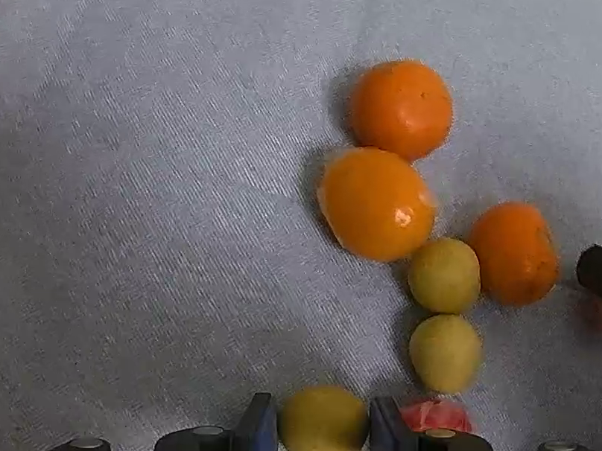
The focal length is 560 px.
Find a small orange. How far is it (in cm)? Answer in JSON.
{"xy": [402, 111], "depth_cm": 19.3}
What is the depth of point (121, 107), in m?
0.190
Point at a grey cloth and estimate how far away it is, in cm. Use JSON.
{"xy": [54, 50], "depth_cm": 18.8}
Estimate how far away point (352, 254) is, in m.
0.201
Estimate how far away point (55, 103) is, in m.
0.183
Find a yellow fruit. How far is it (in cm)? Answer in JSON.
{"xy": [324, 420], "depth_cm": 14.6}
